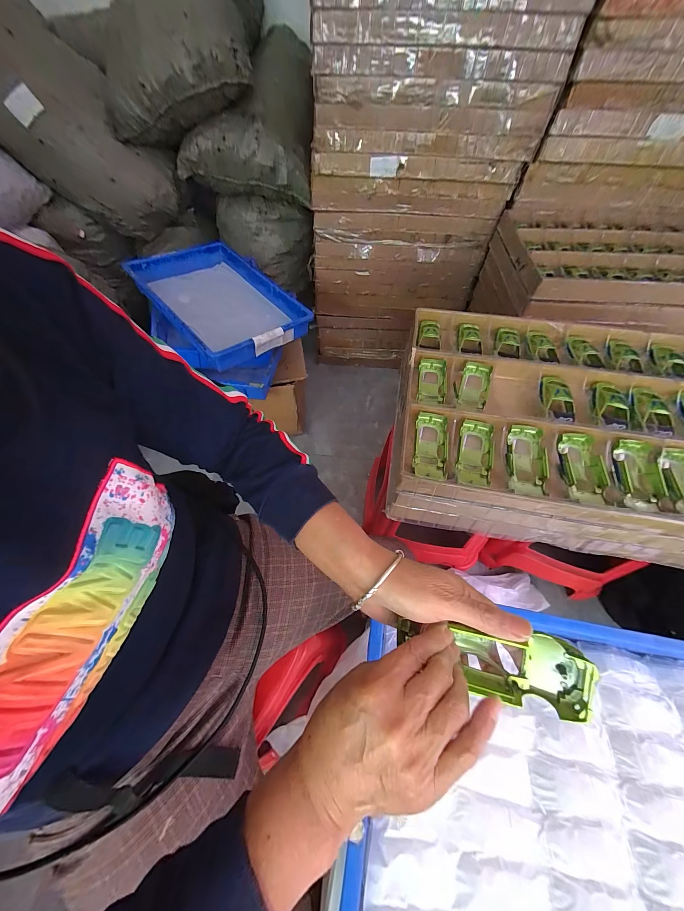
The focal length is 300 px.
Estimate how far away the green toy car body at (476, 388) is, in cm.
58.5
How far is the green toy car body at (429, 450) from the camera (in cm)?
50.8
